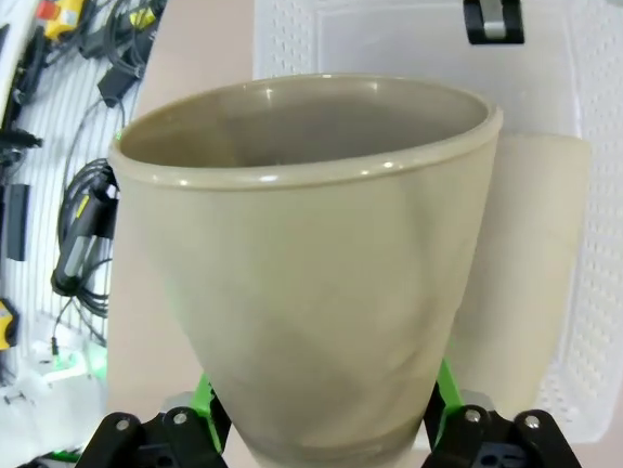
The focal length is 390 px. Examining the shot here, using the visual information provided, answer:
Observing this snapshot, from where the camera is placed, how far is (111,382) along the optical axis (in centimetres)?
36.0

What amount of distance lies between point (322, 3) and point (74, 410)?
61.0cm

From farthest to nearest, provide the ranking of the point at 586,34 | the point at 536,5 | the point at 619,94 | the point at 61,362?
the point at 61,362 → the point at 536,5 → the point at 586,34 → the point at 619,94

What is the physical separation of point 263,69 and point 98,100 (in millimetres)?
501

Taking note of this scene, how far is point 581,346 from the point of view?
0.210m

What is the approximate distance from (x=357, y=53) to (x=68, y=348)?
59.7 centimetres

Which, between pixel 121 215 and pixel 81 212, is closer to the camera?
pixel 121 215

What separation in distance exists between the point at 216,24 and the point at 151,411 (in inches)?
14.83

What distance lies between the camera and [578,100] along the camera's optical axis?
22.7 cm

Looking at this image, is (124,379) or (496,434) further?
(124,379)

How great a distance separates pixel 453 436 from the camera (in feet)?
0.277

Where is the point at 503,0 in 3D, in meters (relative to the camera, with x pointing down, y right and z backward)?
(-0.101, 0.081, -0.134)

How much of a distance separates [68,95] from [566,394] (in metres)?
0.809

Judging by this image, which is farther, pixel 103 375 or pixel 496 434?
pixel 103 375

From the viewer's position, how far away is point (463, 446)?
80mm

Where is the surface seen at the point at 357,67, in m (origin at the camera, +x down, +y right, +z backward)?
(-0.127, 0.034, -0.280)

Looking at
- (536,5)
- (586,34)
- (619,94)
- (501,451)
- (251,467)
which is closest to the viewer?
(501,451)

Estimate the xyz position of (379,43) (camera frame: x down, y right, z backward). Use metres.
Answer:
(-0.146, 0.051, -0.275)

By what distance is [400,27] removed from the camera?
270 mm

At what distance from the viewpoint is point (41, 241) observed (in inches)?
23.76

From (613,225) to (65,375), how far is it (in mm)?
677

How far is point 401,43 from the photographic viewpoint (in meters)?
0.269

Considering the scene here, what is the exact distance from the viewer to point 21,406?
0.403 metres
